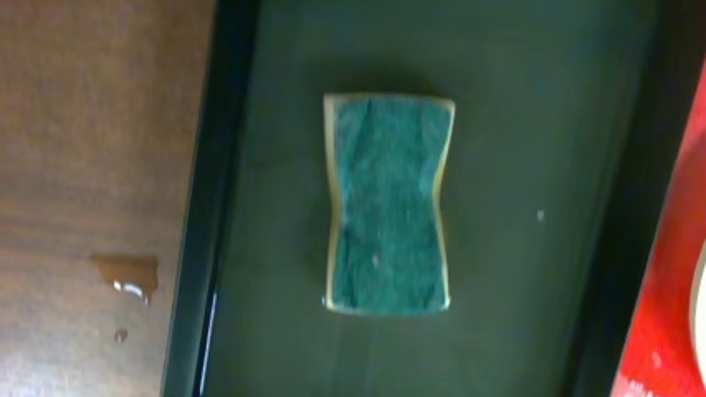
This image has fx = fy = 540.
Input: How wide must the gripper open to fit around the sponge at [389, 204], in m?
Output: Roughly 0.04 metres.
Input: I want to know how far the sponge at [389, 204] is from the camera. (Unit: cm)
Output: Roughly 22 centimetres.
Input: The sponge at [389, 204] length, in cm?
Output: Roughly 9 centimetres.
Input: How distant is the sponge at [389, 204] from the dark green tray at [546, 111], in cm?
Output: Roughly 9 centimetres.
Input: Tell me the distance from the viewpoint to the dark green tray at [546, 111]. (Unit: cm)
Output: Roughly 25 centimetres.
